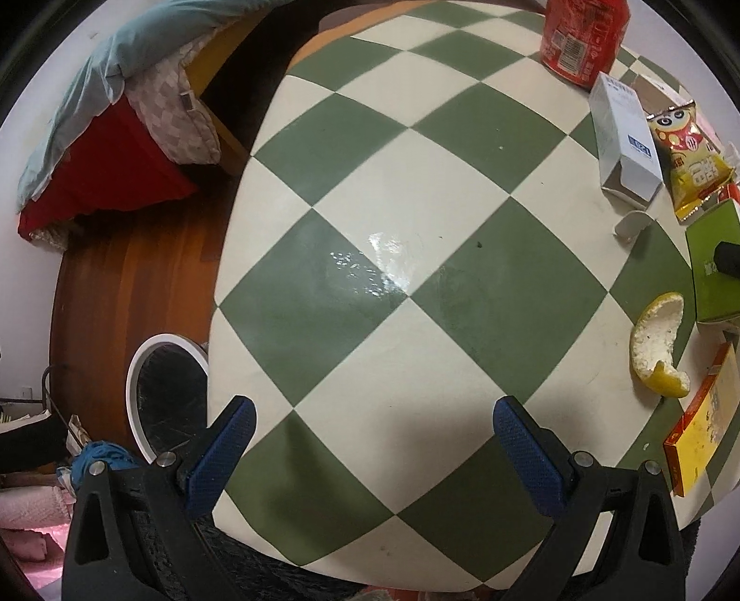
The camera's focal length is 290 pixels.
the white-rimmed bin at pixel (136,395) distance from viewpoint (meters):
0.362
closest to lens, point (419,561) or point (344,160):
point (419,561)
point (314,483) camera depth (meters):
0.122
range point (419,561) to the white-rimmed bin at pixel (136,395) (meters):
0.508
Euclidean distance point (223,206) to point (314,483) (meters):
0.807
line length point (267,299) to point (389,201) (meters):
0.083
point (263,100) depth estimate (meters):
0.806
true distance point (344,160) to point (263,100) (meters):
0.984
